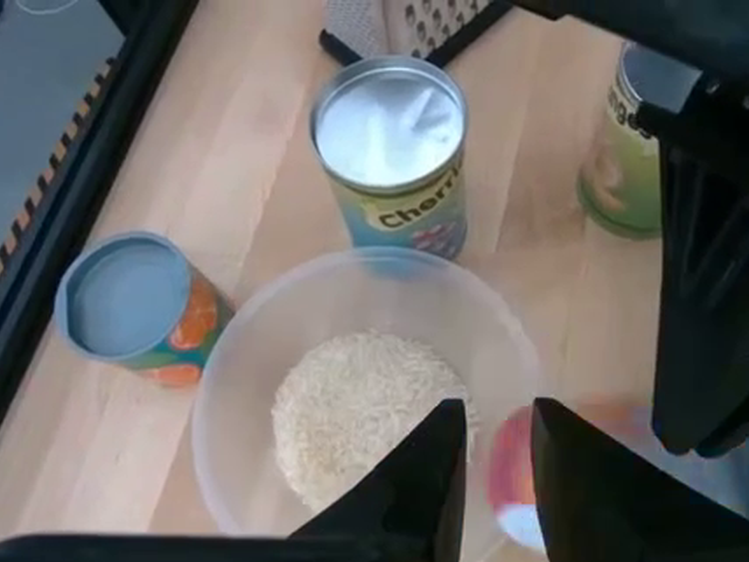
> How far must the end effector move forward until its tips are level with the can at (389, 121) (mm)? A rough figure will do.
160 mm
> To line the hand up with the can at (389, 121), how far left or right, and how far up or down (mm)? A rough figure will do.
33 mm left, 53 mm up
